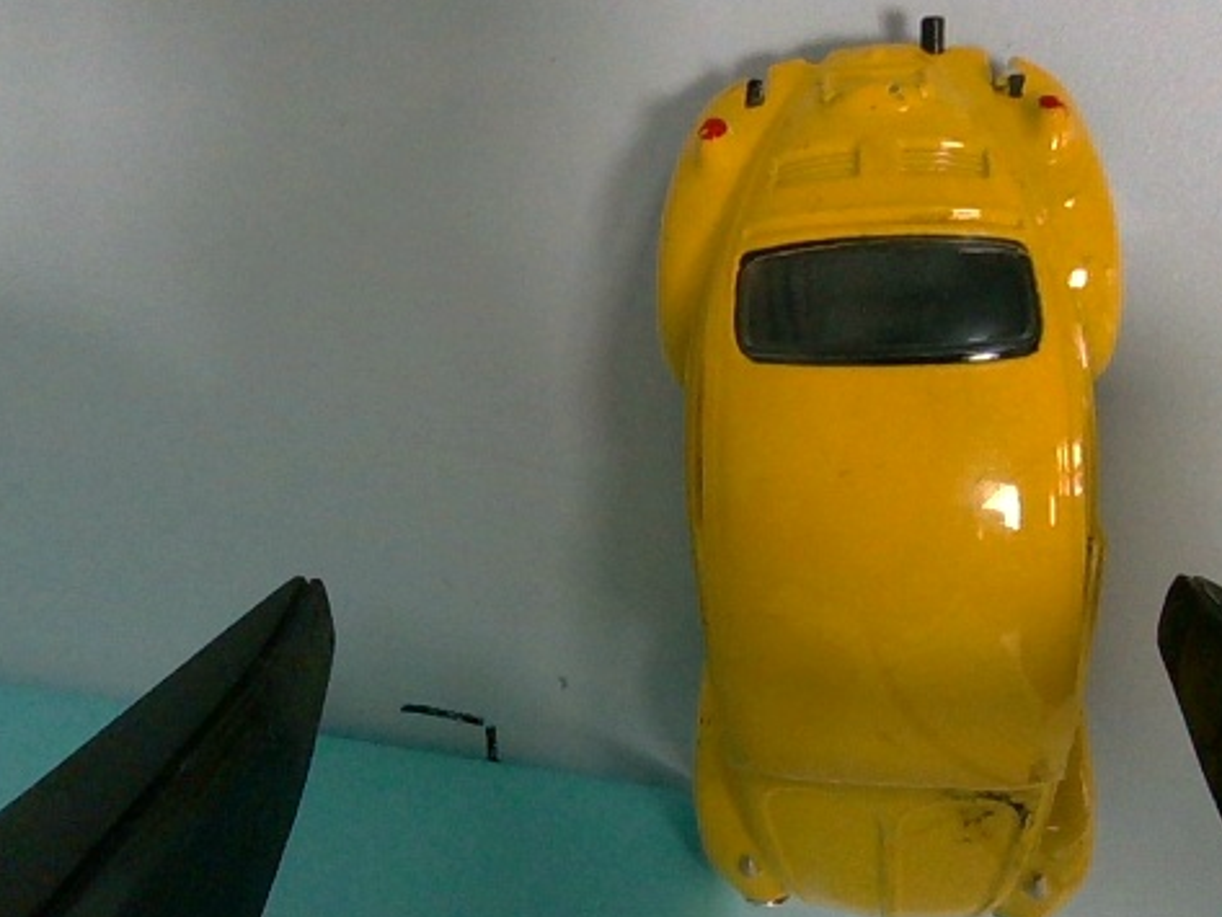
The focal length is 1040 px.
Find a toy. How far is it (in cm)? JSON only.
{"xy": [897, 512], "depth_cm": 8.2}
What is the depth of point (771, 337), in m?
0.085
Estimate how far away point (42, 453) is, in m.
0.150
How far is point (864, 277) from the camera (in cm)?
8.4
